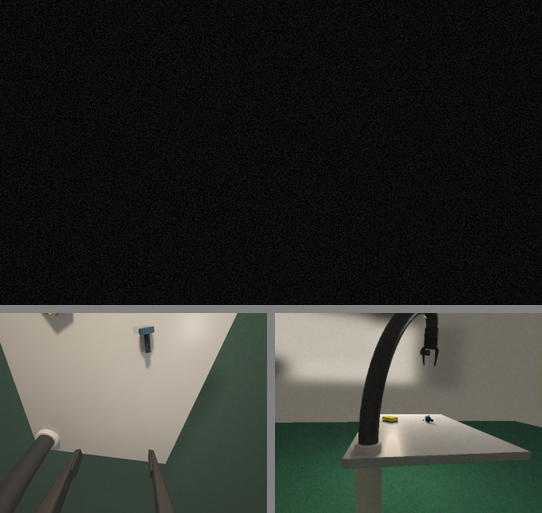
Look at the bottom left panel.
Operator: What is the depth value of the spot at pixel (38,384)?
Robot: around 0.45 m
Operator: how far away is the bolt located at (146,336) from the spot at pixel (259,449)
Robot: around 2.25 m
Operator: Who's closer to the camera, the bolt located at (146,336) or the spot at pixel (163,474)?
Robot: the bolt located at (146,336)
Operator: The spot at pixel (45,471) and the spot at pixel (159,399): which of them is farther from the lens?
Robot: the spot at pixel (45,471)
Operator: how far between the spot at pixel (237,448) and the spot at pixel (45,471)
Robot: around 2.82 m
Operator: which of the spot at pixel (259,449) and the spot at pixel (254,326) does the camera see from farther away
Robot: the spot at pixel (259,449)
Operator: What's the distance to the spot at pixel (237,448) from the camera position?
Robot: around 1.77 m
